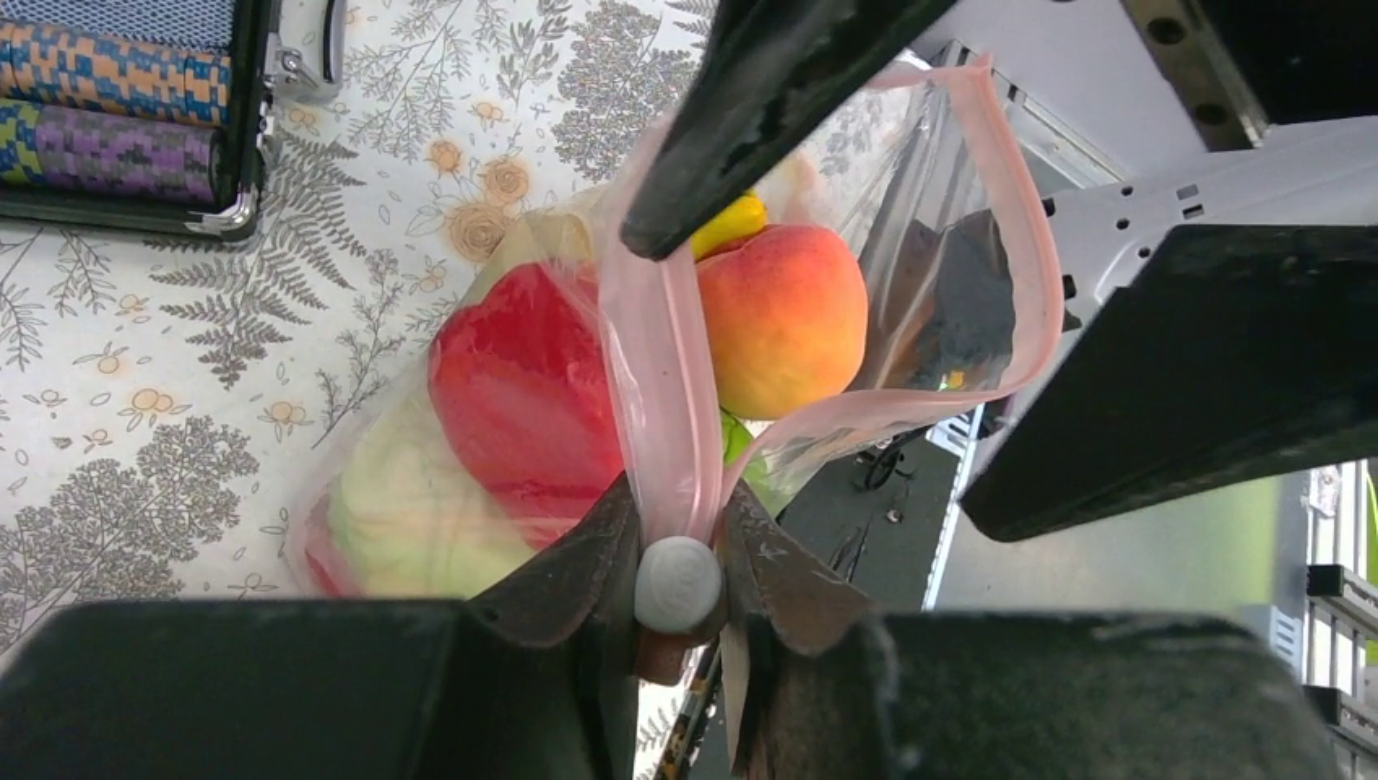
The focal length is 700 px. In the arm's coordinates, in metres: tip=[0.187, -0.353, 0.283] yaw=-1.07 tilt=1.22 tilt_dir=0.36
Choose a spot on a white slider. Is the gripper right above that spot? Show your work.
White slider: pixel (676, 572)
Where the gripper would land: (512, 570)
Offset right in the picture ≈ -0.014 m (measured parallel to the ground, though from here the point appears right of the landing spot)
Offset up in the picture ≈ -0.021 m
Picture right, in the arm's axes = (cos(yaw), sin(yaw)) = (cos(-1.07), sin(-1.07)) = (0.480, -0.877)
Picture up, in the arm's axes = (-sin(yaw), cos(yaw)) = (0.877, 0.480)
Move = offset right * picture right + offset up * picture up = -0.014 * (0.480, -0.877) + (-0.021) * (0.877, 0.480) = (-0.025, 0.002) m
Goal = tip + move = (0.187, -0.353) + (-0.025, 0.002) = (0.162, -0.351) m
Length of the move = sqrt((-0.025)^2 + 0.002^2) = 0.025 m
Lined up (within 0.02 m)? 0.025 >= 0.02, so no
